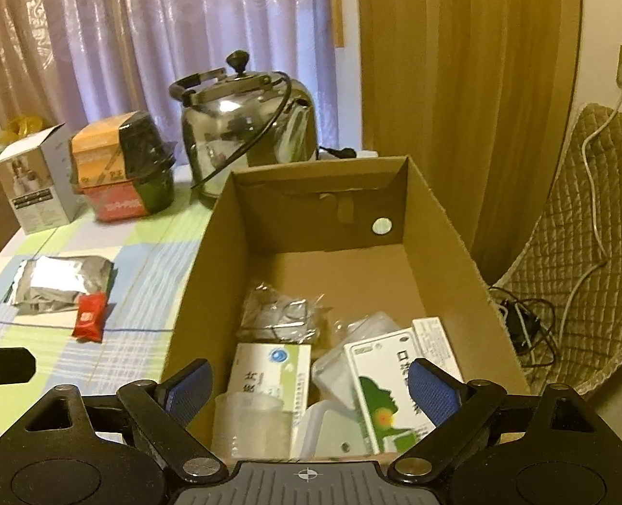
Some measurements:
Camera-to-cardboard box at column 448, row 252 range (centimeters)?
about 30 cm
